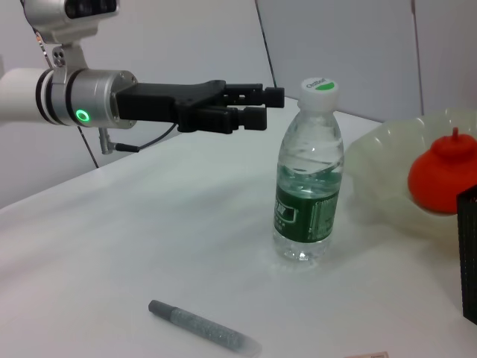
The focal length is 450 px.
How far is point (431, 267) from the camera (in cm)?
40.6
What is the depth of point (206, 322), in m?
0.400
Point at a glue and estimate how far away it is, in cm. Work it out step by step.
Location: (202, 327)
Edge pixels: (200, 337), (208, 320)
Size in pixels = √((208 − 200)² + (337 − 320)²) = 19 px
True size ≈ 1.6 cm
Distance from the camera = focal length × true size ÷ size in pixels = 450 × 1.6 ÷ 19 = 37.9 cm
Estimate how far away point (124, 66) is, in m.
0.834
